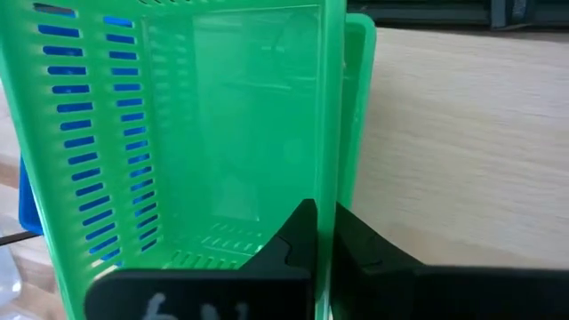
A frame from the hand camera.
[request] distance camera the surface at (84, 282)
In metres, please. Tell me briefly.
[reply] In this image, the depth of the surface at (84, 282) is roughly 0.134 m.
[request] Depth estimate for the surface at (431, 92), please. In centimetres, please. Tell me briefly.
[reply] Looking through the camera, the surface at (431, 92) is about 19.3 cm away.
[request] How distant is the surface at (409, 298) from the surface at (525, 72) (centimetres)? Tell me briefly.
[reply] The surface at (525, 72) and the surface at (409, 298) sit about 20.1 cm from each other.
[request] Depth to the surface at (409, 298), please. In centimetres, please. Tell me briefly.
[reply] Measured from the camera, the surface at (409, 298) is 3.9 cm away.
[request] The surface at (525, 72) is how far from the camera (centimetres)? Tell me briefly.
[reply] The surface at (525, 72) sits 17.5 cm from the camera.
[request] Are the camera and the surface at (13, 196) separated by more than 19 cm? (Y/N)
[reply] Y
